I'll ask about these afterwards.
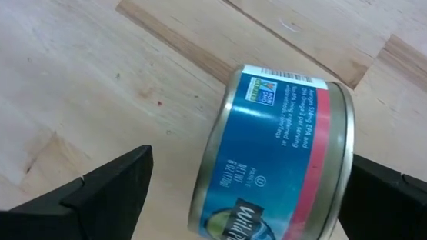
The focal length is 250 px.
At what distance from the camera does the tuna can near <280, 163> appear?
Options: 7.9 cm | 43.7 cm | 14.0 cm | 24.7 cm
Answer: 7.9 cm
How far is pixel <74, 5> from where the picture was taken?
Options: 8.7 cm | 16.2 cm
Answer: 16.2 cm
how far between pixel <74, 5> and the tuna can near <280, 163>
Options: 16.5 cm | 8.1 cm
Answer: 16.5 cm
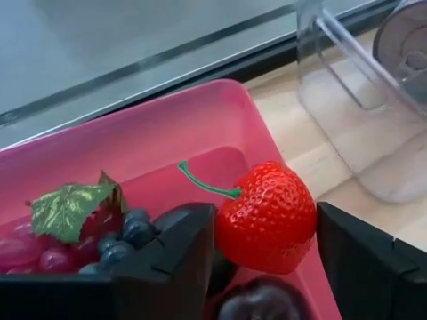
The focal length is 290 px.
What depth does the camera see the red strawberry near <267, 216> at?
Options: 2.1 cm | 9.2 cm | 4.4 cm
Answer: 9.2 cm
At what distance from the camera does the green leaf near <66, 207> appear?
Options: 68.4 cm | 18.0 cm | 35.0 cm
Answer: 18.0 cm
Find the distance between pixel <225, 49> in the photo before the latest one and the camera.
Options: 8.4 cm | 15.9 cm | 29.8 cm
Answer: 15.9 cm
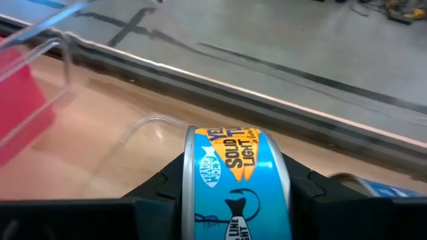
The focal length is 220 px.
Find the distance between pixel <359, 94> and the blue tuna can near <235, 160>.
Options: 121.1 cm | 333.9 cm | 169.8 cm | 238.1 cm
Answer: 169.8 cm
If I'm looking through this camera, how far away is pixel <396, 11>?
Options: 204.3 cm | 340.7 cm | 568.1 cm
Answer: 204.3 cm
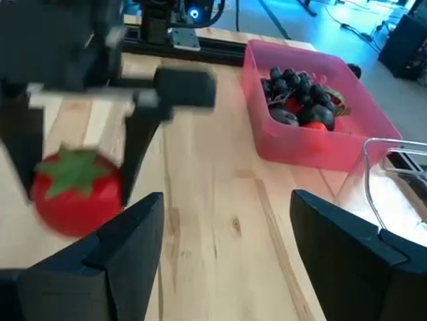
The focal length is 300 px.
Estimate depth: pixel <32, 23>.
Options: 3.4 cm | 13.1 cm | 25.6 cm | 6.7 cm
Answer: 13.1 cm
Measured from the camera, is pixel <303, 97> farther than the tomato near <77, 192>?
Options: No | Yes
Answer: Yes
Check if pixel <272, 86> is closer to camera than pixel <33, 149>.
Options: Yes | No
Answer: No
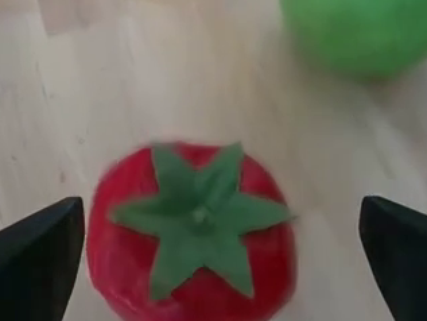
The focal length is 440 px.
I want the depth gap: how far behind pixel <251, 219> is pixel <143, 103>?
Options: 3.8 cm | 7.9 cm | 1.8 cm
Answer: 7.9 cm
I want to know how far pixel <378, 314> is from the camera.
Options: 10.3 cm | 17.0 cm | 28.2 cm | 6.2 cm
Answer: 17.0 cm
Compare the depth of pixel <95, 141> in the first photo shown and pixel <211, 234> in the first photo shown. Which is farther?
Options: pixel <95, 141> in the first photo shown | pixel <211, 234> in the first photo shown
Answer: pixel <95, 141> in the first photo shown
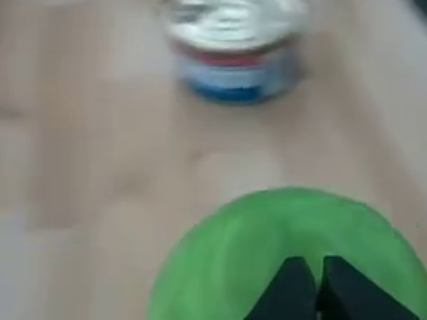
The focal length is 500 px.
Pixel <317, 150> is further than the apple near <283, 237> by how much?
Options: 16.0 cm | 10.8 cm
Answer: 16.0 cm
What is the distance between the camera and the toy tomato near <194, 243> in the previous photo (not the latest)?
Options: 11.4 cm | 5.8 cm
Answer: 11.4 cm
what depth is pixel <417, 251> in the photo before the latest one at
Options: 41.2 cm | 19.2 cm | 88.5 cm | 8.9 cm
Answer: 8.9 cm
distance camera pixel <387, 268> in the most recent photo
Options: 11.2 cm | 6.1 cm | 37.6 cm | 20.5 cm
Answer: 11.2 cm
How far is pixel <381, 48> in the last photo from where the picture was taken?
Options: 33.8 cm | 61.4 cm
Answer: 33.8 cm
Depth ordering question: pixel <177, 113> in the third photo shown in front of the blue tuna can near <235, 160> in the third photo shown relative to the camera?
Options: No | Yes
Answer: No
